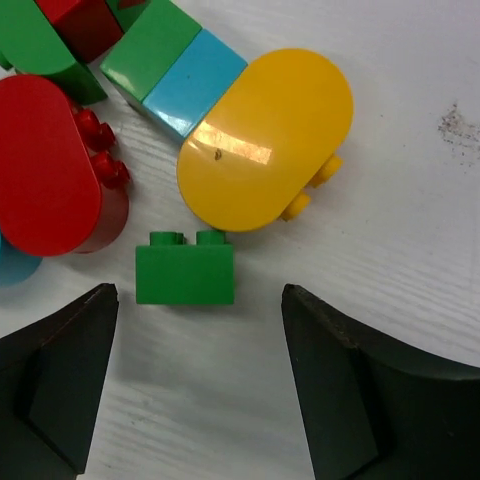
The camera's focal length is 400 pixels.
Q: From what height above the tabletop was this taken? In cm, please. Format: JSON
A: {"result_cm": 15.4}
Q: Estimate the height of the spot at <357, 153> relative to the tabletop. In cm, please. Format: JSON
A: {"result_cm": 0.0}
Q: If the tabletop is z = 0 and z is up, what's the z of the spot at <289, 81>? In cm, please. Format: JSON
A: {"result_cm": 3.1}
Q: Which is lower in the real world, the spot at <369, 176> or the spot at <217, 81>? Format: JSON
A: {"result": "spot at <369, 176>"}
